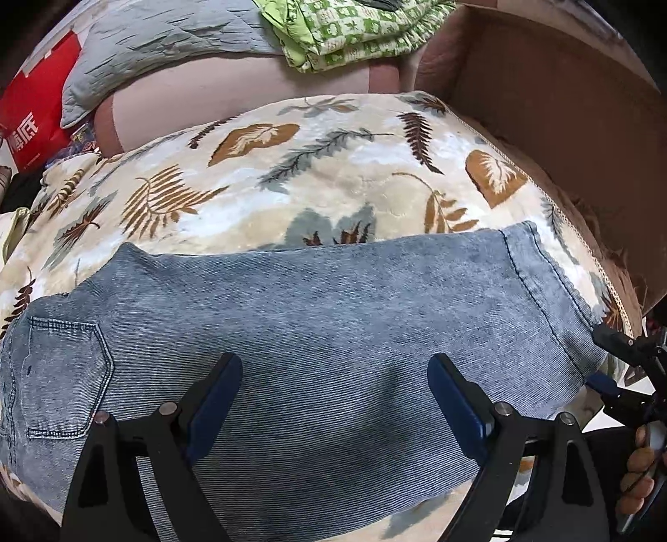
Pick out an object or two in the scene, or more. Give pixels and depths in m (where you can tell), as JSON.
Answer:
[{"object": "green patterned quilt", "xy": [354, 28]}, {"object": "folded pants", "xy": [317, 317], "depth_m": 0.174}, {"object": "grey quilted cover", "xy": [167, 46]}, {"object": "hemmed cuffs", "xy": [546, 291], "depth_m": 0.180}, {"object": "stitched back pocket", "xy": [66, 375]}]

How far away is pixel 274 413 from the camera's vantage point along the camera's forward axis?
135mm

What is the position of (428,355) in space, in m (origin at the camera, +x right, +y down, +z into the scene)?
(0.063, 0.045, 0.157)

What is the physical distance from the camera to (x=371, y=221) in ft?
0.730

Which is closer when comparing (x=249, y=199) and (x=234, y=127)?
(x=249, y=199)

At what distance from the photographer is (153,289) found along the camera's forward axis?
17.8cm

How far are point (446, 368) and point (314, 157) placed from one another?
28.5cm

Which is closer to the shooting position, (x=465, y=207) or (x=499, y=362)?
(x=499, y=362)

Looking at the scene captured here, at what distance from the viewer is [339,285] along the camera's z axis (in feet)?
0.618

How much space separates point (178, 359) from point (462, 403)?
0.173 meters

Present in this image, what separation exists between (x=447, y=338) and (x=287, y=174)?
240 mm

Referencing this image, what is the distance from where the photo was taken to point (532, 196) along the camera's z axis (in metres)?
0.273

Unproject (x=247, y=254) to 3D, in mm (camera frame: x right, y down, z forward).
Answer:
(-66, -25, 192)

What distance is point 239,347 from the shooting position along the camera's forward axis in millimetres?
161

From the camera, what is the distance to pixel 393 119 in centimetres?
38.3

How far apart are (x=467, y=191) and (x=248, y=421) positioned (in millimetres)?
327

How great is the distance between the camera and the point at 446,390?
90mm

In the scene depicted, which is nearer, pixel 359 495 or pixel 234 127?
pixel 359 495
